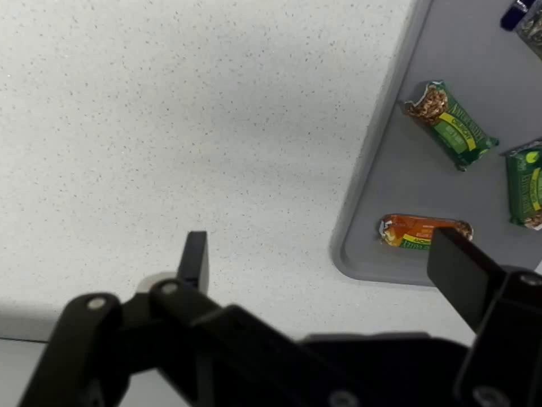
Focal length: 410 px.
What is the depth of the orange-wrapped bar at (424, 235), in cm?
54.3
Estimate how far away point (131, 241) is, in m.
0.553
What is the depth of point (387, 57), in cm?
44.5
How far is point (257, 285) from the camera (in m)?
0.605
